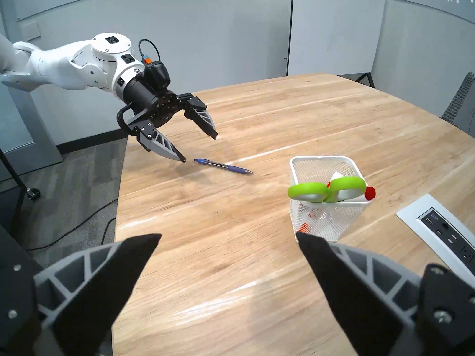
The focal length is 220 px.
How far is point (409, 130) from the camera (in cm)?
59.8
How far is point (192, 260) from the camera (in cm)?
33.0
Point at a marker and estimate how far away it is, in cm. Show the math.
Location: (200, 161)
Opposite edges: (194, 159), (252, 173)
Apparent size = √((252 − 194)² + (173 − 159)²) = 60 px
Actual size ≈ 14.0 cm
Depth = focal length × actual size ÷ apparent size = 220 × 14.0 ÷ 60 = 51.3 cm
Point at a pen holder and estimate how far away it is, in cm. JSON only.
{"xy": [326, 220], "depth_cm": 29.2}
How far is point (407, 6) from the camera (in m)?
1.72
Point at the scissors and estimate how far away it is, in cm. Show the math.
Location: (348, 187)
Opposite edges: (289, 196), (366, 185)
Apparent size = √((366 − 289)² + (196 − 185)²) = 78 px
Actual size ≈ 7.2 cm
Depth = focal length × actual size ÷ apparent size = 220 × 7.2 ÷ 78 = 20.3 cm
